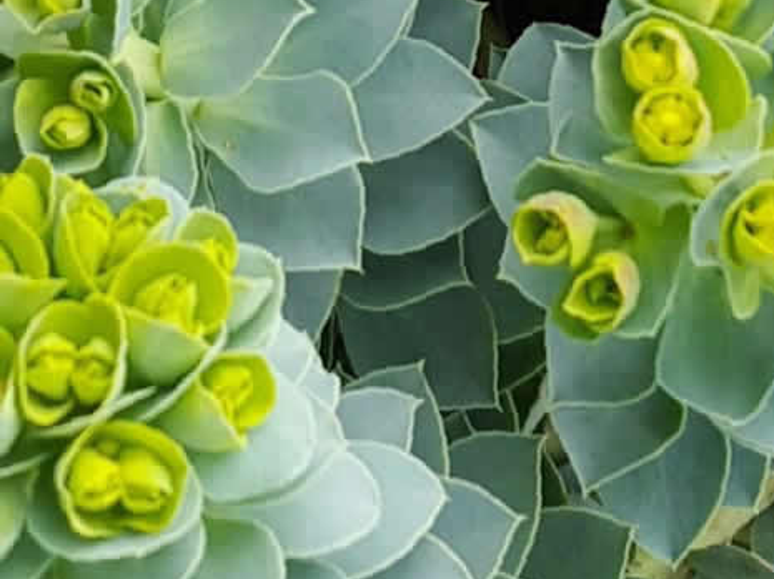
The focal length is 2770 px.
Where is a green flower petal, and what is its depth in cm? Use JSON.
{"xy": [120, 480], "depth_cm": 32.6}
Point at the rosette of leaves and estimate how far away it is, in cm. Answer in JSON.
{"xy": [728, 223], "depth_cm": 35.7}
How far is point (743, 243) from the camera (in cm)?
35.6
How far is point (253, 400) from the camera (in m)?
0.330
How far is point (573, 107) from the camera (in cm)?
37.5
